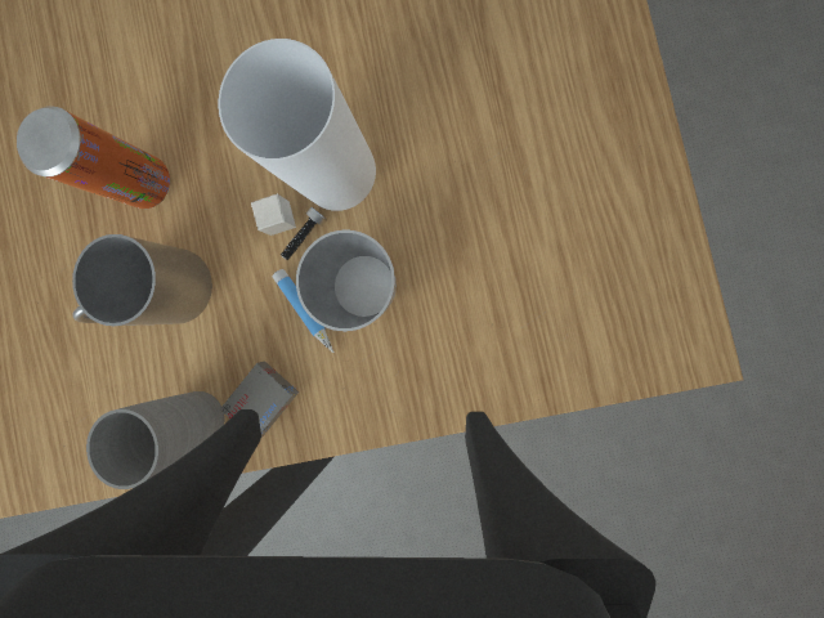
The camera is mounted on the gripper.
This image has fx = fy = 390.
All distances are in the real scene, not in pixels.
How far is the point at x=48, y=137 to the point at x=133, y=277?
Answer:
about 16 cm
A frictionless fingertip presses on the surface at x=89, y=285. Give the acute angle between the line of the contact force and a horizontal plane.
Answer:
about 0 degrees
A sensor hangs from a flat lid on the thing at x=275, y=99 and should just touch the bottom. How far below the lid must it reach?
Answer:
about 15 cm
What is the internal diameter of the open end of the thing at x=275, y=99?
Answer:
about 9 cm
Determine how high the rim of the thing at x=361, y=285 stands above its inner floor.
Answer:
about 8 cm
